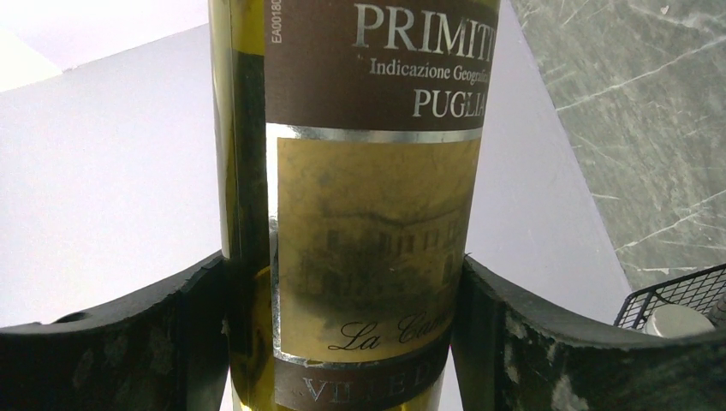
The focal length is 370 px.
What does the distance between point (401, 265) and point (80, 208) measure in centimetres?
72.3

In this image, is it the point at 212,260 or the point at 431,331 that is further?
the point at 212,260

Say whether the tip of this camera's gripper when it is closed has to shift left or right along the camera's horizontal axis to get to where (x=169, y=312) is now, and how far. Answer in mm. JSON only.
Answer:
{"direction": "left", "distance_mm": 38}

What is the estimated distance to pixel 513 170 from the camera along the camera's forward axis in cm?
60.9

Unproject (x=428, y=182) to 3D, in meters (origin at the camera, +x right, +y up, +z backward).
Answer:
(0.015, 0.006, -0.083)

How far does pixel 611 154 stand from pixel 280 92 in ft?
1.837

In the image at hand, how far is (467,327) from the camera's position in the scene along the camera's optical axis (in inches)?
4.52

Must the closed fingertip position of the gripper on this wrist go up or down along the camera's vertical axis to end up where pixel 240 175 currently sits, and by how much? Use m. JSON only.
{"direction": "up", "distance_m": 0.025}

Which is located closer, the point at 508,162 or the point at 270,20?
the point at 270,20

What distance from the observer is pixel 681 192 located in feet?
1.329

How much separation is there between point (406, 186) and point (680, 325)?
267mm

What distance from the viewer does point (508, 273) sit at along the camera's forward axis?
1.912 ft

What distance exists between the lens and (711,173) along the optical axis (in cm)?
36.3

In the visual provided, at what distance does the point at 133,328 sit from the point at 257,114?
1.93 inches

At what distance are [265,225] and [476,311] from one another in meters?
0.065

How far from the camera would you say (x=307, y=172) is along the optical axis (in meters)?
0.079

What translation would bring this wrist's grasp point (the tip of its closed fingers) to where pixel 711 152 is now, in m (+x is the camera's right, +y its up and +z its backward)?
(0.347, 0.071, -0.207)

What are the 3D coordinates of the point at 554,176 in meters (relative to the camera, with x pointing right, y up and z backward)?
(0.313, 0.051, -0.598)

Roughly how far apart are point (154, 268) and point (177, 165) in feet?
0.568

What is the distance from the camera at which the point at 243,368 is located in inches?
4.16

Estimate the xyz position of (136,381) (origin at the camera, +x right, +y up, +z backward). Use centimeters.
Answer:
(-4.4, -3.4, -7.1)

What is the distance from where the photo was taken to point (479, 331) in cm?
10.5

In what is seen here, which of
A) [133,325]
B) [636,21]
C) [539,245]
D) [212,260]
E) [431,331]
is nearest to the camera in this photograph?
[133,325]

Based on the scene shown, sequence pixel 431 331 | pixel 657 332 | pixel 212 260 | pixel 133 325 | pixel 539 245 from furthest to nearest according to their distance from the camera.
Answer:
1. pixel 539 245
2. pixel 657 332
3. pixel 212 260
4. pixel 431 331
5. pixel 133 325

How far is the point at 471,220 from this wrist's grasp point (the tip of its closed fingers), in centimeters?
49.2

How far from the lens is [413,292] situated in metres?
0.090

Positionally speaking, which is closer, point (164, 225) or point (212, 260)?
point (212, 260)
